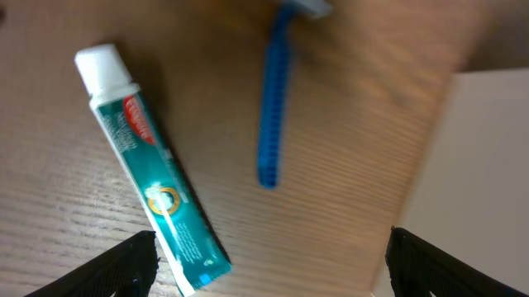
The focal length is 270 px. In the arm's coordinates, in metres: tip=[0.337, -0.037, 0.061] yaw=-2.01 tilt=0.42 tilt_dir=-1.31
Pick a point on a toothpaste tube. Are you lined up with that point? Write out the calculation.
Toothpaste tube: at (199, 263)
Going straight down, the gripper lands at: (225, 181)
Gap right in the picture ≈ -0.019 m
Gap up in the picture ≈ -0.047 m
Picture right, in the arm's axes = (cos(yaw), sin(yaw)) = (cos(-2.01), sin(-2.01)) = (-0.425, -0.905)
Picture up, in the arm's axes = (-sin(yaw), cos(yaw)) = (0.905, -0.425)
Move = gap right × picture right + gap up × picture up = -0.019 × (-0.425, -0.905) + (-0.047) × (0.905, -0.425) = (-0.034, 0.037) m
New position = tip + move = (0.337, -0.037) + (-0.034, 0.037) = (0.303, 0.000) m
Length of the move = √((-0.034)² + 0.037²) = 0.050 m
Lined up (within 0.02 m)? 0.050 ≥ 0.02, so no
